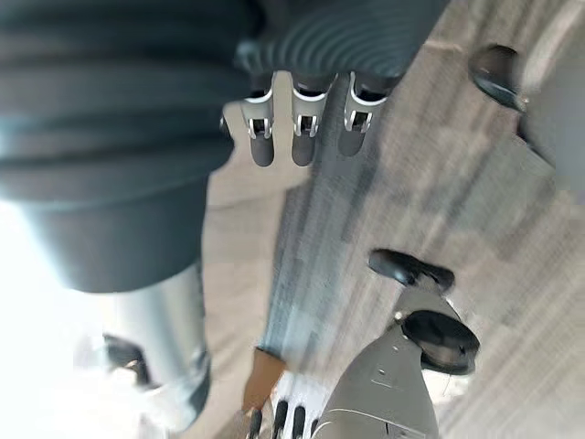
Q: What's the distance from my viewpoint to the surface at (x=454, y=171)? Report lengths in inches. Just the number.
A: 23.7
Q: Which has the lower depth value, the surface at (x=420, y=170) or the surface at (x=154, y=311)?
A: surface at (x=154, y=311)
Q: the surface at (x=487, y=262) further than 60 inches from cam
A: no
